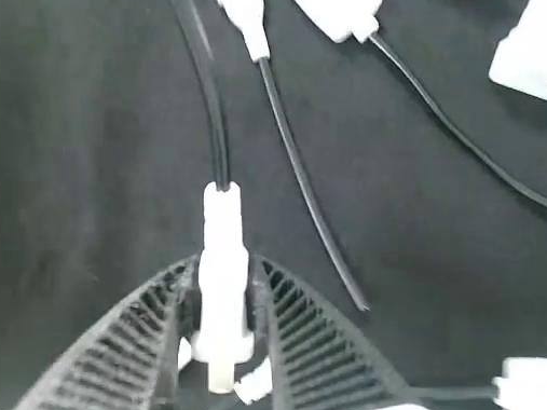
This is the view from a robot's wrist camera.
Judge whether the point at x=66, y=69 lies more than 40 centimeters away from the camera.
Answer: no
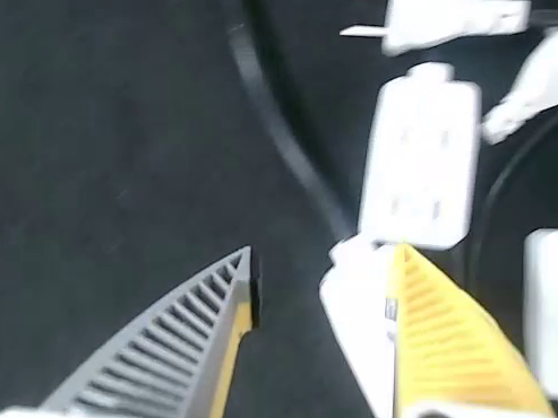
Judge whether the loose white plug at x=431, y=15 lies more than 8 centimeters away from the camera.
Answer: yes
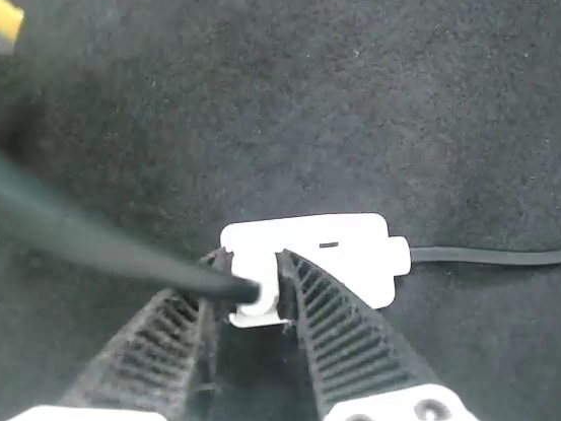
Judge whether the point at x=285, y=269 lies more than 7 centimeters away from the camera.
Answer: yes
